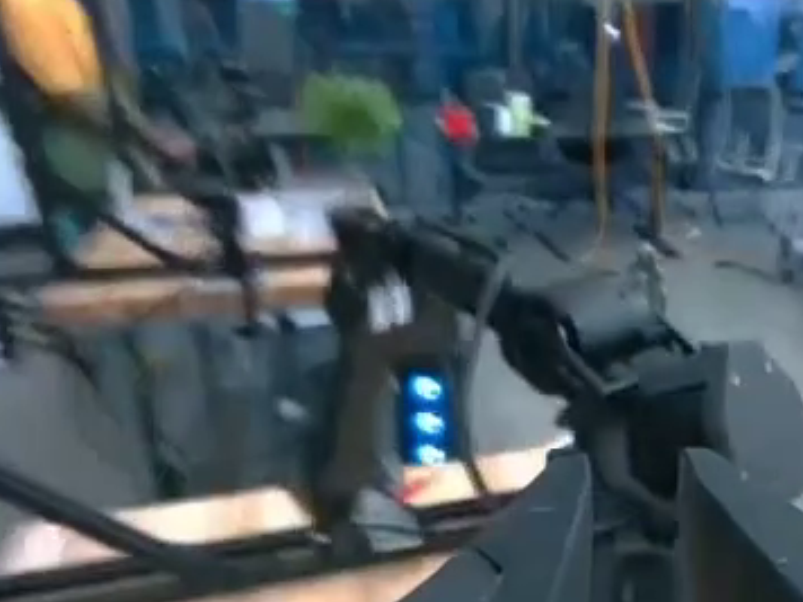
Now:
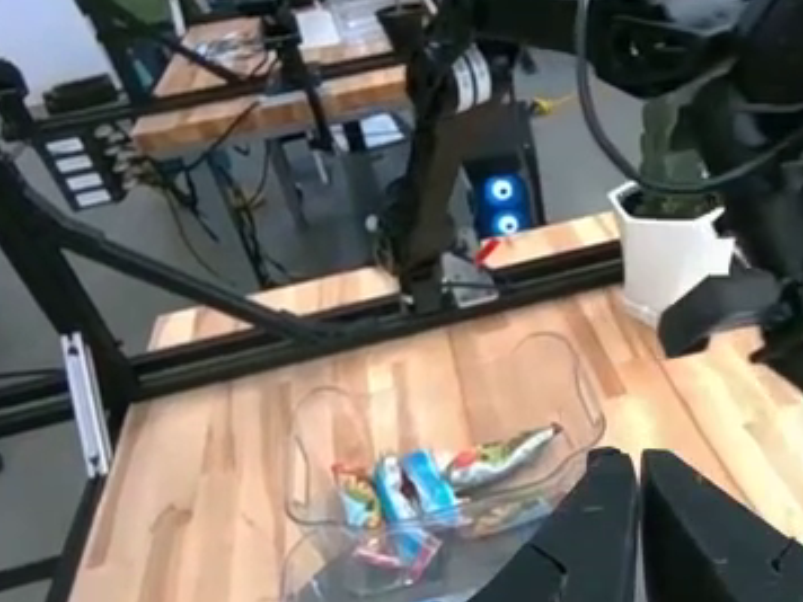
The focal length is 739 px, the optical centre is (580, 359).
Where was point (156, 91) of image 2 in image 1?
[83, 260]
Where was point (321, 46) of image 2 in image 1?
[265, 235]
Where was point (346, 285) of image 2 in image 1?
[247, 509]
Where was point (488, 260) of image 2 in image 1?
[412, 498]
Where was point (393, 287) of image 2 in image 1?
[302, 519]
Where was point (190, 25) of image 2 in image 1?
[135, 194]
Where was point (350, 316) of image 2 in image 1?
[246, 552]
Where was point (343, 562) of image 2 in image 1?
out of view
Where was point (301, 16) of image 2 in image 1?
[249, 205]
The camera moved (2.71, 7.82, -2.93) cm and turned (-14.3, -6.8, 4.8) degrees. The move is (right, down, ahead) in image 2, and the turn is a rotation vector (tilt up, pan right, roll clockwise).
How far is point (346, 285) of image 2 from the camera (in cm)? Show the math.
In image 1: (247, 509)
Lens distortion: small
Without the rotation = (247, 509) rotated by (14.3, 6.8, -4.8) degrees = (359, 342)
Disparity in y = 342 - 285 = 57 px
Pixels from centre = 342 - 359 = -17 px
Depth = (focal length * move down - pixels from centre * move ahead) / disparity = (739 * 7.82 - (-17) * (-2.93)) / 57 = (5778.98 - 49.81) / 57 = 5729.17 / 57 = 100.5 cm
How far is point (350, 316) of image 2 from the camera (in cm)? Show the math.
In image 1: (246, 552)
Lens distortion: small
Without the rotation = (246, 552) rotated by (14.3, 6.8, -4.8) degrees = (365, 381)
Disparity in y = 381 - 316 = 65 px
Pixels from centre = 381 - 359 = 22 px
Depth = (focal length * move down - pixels from centre * move ahead) / disparity = (739 * 7.82 - 22 * (-2.93)) / 65 = (5778.98 - (-64.46)) / 65 = 5843.44 / 65 = 89.9 cm
